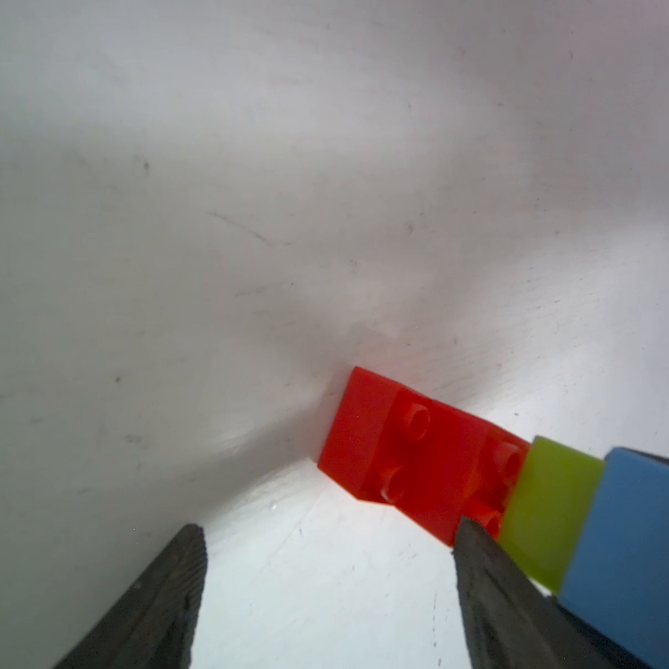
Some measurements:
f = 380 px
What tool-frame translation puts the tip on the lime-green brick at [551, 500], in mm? 56 to the right, 8 up and 5 forward
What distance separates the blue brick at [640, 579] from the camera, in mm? 75
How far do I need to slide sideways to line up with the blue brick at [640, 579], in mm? 62 to the right
